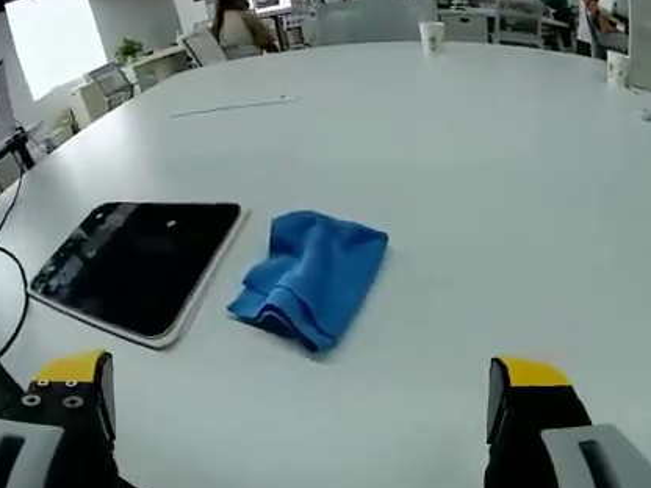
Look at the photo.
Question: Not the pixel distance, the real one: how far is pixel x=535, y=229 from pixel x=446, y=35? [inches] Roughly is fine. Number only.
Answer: 105

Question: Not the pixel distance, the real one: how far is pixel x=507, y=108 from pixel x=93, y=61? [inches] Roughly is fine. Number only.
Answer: 217

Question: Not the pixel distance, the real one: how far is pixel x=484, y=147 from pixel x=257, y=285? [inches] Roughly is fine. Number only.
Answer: 12

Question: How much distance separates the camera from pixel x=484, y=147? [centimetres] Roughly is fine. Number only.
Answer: 34

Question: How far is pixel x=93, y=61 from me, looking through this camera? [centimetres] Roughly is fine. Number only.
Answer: 350

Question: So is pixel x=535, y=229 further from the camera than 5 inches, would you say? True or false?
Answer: true

